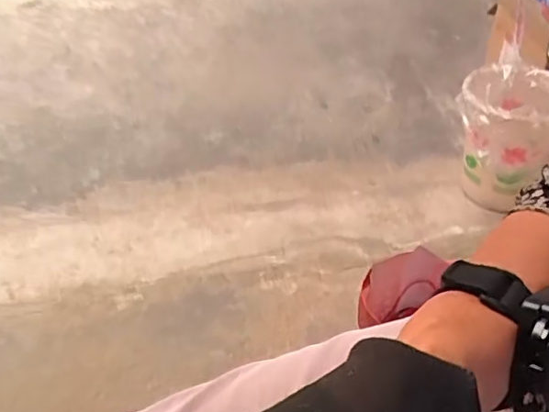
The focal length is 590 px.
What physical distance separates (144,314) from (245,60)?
909mm

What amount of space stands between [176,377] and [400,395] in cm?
77.1

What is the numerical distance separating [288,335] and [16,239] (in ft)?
1.856

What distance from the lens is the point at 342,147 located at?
130.5cm

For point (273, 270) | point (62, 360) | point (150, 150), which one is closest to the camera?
point (62, 360)

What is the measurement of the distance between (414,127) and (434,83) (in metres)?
0.225

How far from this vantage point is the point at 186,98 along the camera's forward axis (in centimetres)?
155.9

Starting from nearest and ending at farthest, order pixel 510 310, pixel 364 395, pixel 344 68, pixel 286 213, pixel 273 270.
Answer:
pixel 364 395
pixel 510 310
pixel 273 270
pixel 286 213
pixel 344 68

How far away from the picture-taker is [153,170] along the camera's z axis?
1.310 metres

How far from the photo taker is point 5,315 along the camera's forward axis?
101.5cm

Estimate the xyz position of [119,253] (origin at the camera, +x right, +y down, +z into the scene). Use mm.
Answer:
(-288, 90, 1129)

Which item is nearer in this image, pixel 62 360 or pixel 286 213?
pixel 62 360

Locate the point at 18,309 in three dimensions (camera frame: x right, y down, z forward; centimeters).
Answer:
(-43.0, 17.6, 102.7)

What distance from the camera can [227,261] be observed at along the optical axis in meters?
1.087

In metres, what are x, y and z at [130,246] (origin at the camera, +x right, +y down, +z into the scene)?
(-0.271, 0.078, 1.145)

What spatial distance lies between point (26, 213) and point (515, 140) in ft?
3.127

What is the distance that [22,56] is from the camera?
1.629m

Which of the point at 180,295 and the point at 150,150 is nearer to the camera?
the point at 180,295

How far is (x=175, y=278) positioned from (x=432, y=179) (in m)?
0.581

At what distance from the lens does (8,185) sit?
4.207 ft

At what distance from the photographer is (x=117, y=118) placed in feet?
4.918

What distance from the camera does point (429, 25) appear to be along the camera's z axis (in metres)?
1.496

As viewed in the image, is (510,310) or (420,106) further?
(420,106)
